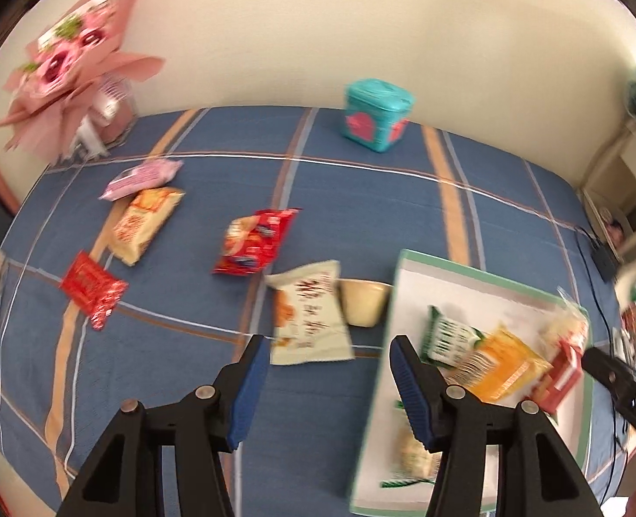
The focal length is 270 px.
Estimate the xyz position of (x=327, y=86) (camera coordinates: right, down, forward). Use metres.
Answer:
(0.015, -0.308, 0.407)

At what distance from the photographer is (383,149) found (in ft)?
1.145

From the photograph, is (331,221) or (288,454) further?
(331,221)

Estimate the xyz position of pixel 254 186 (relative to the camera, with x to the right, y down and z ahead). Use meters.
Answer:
(-0.075, -0.084, 0.302)

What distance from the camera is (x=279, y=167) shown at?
0.320 m

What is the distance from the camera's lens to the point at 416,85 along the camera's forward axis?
0.378m

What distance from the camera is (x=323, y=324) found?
212 mm

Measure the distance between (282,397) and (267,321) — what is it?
67mm

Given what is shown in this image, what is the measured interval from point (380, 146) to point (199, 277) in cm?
28.4

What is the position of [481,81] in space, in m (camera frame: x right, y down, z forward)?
(0.287, -0.325, 0.335)

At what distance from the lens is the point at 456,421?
5.7 centimetres

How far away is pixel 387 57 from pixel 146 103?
0.486m

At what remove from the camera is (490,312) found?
23.7 centimetres

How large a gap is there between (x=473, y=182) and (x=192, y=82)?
0.530m

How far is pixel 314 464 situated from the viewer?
0.542ft

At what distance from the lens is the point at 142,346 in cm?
20.4

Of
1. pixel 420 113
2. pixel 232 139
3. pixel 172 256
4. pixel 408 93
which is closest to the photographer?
pixel 172 256

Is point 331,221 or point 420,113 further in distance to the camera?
point 420,113

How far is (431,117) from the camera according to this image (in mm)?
421

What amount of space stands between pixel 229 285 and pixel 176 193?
0.434ft

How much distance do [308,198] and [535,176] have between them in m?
0.459

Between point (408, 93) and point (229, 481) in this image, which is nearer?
point (229, 481)

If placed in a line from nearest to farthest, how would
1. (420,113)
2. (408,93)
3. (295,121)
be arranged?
1. (408,93)
2. (295,121)
3. (420,113)
